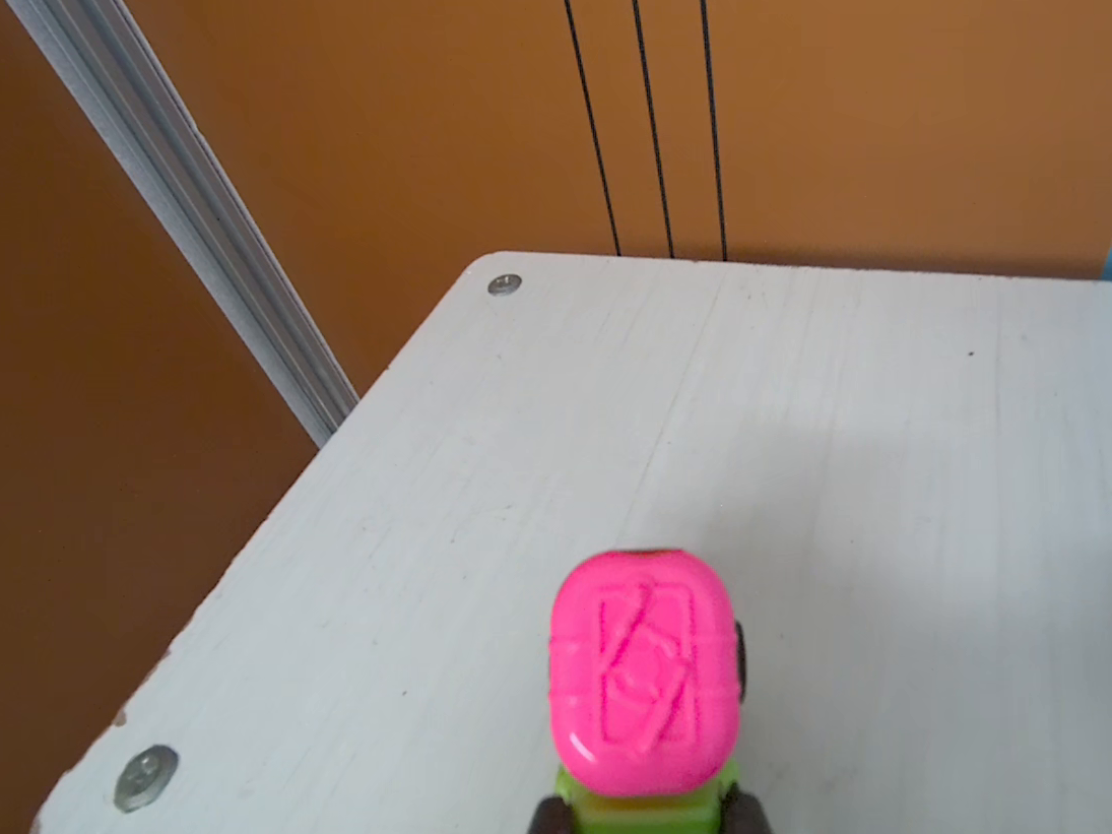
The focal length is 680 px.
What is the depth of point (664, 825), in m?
0.084
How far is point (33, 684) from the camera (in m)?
0.480
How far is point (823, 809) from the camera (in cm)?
11.3
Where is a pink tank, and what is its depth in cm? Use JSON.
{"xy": [654, 755], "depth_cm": 7.5}
